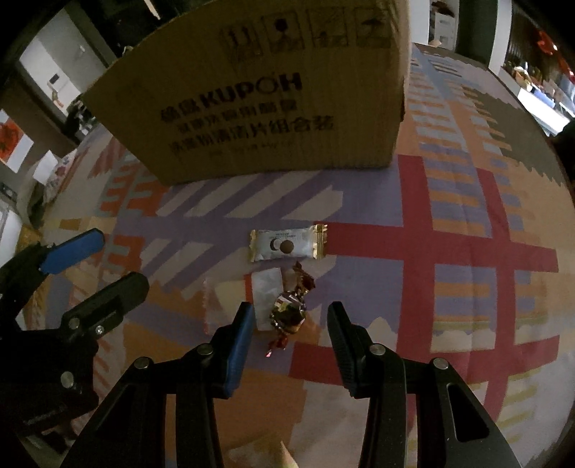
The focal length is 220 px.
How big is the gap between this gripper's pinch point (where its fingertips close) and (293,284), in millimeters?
26

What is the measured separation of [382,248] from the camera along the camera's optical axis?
147 millimetres

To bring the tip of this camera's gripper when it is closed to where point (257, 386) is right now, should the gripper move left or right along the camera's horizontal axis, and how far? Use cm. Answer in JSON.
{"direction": "left", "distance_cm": 2.5}

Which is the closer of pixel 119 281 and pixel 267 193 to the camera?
pixel 119 281

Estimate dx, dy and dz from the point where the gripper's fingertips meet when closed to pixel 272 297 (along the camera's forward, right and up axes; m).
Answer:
(0.019, -0.014, 0.003)

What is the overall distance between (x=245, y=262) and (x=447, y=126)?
255 millimetres

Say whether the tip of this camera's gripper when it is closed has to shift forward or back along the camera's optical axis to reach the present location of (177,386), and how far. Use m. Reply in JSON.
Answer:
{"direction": "back", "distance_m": 0.074}

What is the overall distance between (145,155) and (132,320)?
0.162 m

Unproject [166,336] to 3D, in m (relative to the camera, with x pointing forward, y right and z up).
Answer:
(0.159, -0.108, -0.077)

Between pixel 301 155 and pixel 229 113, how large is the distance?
6.6cm

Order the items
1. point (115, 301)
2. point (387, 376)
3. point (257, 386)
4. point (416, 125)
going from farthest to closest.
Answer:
point (416, 125) > point (257, 386) > point (115, 301) > point (387, 376)

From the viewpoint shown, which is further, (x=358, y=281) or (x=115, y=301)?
(x=358, y=281)

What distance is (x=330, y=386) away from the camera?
0.403 feet

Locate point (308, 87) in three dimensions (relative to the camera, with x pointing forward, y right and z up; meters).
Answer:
(0.101, 0.010, 0.091)

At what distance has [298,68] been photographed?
3.55 inches

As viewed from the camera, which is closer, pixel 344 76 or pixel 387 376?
pixel 387 376

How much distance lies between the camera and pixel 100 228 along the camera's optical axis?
9.43 inches

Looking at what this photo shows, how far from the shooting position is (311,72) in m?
0.092

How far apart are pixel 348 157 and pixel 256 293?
0.402ft

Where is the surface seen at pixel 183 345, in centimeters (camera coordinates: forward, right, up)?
(15.3, -8.8, -8.0)

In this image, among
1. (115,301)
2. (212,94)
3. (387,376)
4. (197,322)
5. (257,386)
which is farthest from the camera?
(197,322)

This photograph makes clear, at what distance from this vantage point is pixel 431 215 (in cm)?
14.6

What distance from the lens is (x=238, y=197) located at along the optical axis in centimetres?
19.0

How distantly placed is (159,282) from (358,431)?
0.204m

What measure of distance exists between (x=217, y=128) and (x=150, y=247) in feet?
0.460

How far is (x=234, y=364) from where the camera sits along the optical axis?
7.5cm

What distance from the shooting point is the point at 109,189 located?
0.270m
